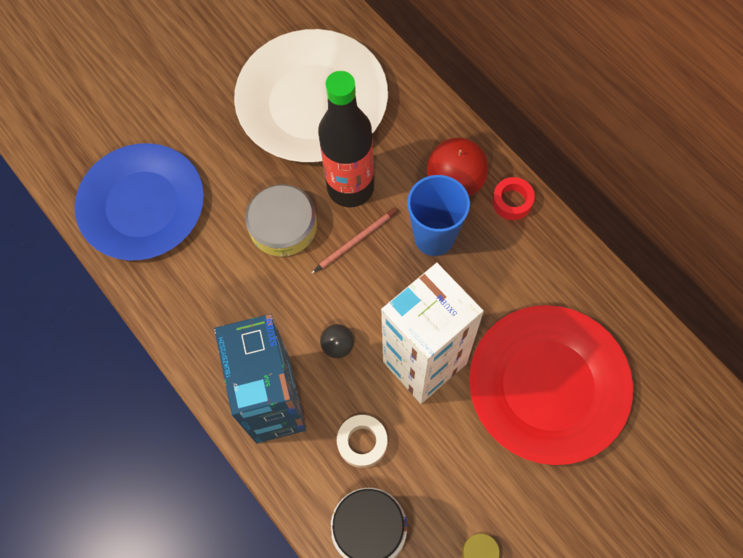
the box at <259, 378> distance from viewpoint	83.6 cm
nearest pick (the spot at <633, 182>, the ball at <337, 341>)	the ball at <337, 341>
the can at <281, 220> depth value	103.5 cm
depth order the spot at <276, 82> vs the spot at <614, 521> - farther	the spot at <276, 82>
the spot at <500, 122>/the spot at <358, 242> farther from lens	the spot at <500, 122>
